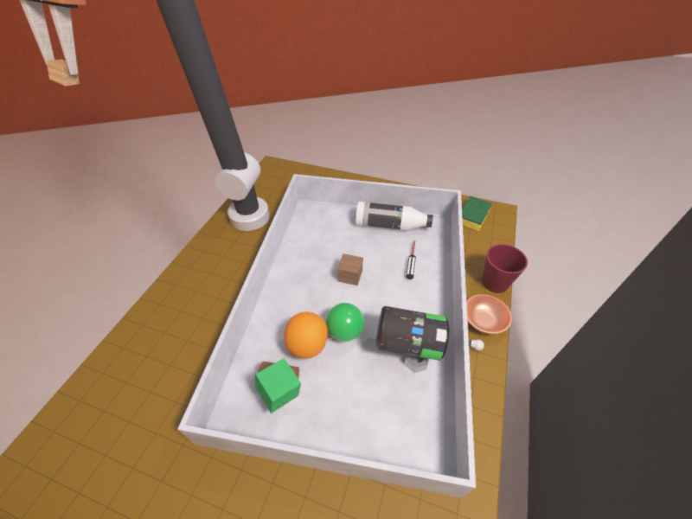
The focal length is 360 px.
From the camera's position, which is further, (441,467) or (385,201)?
(385,201)

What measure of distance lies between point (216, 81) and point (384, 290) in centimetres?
49.8

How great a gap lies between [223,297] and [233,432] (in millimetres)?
270

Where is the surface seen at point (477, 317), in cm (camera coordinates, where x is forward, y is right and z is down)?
(69.6, 25.2, 11.2)

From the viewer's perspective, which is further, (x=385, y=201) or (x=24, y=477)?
(x=385, y=201)

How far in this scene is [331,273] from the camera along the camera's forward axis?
774mm

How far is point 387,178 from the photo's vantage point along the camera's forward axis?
8.045 feet

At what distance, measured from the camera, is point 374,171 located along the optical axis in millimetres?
2506

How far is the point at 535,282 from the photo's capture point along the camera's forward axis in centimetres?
185.7

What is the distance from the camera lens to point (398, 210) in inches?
32.42

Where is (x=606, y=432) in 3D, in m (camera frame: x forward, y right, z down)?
(0.889, 0.640, 0.423)

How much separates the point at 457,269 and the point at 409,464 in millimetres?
362

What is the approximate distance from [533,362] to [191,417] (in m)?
1.49

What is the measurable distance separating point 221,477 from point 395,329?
33.5 cm

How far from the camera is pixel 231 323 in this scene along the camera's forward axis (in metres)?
0.62

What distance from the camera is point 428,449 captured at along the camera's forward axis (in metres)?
0.55

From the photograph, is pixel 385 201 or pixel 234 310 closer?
pixel 234 310

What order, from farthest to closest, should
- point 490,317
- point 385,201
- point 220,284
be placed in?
point 385,201
point 220,284
point 490,317

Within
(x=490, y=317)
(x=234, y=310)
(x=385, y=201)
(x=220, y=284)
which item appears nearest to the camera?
(x=234, y=310)

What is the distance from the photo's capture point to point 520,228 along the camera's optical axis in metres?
2.12

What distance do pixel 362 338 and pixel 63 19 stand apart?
2.557 ft

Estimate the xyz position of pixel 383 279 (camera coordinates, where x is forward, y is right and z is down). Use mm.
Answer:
(761, 79, 43)

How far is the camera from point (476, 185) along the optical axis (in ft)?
7.85
